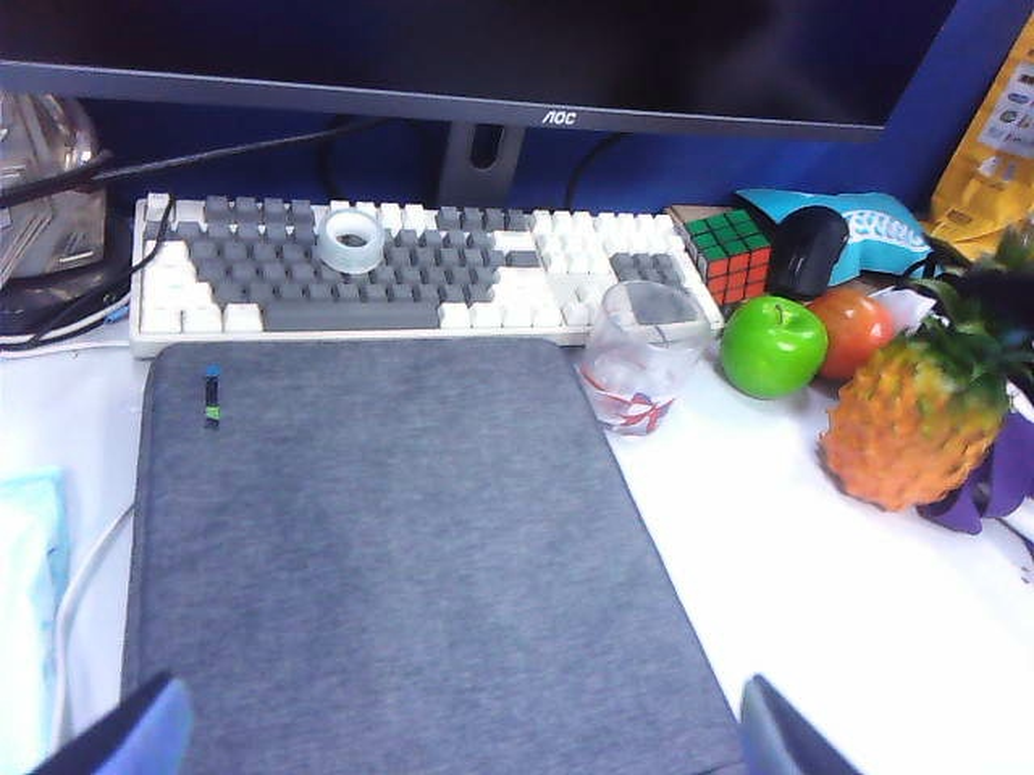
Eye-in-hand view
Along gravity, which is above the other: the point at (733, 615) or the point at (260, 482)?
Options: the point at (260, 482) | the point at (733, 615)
the point at (260, 482)
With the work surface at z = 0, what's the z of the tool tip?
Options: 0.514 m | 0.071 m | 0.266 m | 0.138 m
0.266 m
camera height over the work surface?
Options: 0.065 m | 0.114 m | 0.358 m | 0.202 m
0.358 m
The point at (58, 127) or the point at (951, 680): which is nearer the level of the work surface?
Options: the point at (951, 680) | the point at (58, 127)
the point at (951, 680)
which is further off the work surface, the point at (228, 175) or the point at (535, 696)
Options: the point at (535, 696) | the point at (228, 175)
the point at (228, 175)
